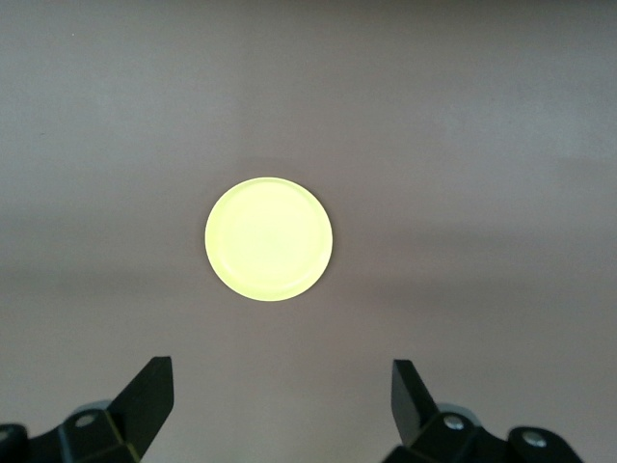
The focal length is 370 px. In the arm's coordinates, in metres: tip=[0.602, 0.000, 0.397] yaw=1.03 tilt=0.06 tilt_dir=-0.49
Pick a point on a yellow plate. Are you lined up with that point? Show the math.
Yellow plate: pixel (268, 231)
Spot straight below the gripper: (300, 226)
Gap right in the image ≈ -0.047 m
Gap up in the image ≈ -0.006 m
Image right, in the arm's axes = (cos(yaw), sin(yaw)) = (cos(1.03), sin(1.03)) = (0.515, 0.857)
Image up, in the arm's axes = (-sin(yaw), cos(yaw)) = (-0.857, 0.515)
Move = gap right × image right + gap up × image up = -0.047 × (0.515, 0.857) + (-0.006) × (-0.857, 0.515) = (-0.019, -0.043) m
Target = tip + move = (0.602, 0.000) + (-0.019, -0.043) = (0.583, -0.043) m
Length of the move = √((-0.019)² + (-0.043)²) = 0.047 m
Lined up (within 0.02 m)? 0.047 ≥ 0.02, so no
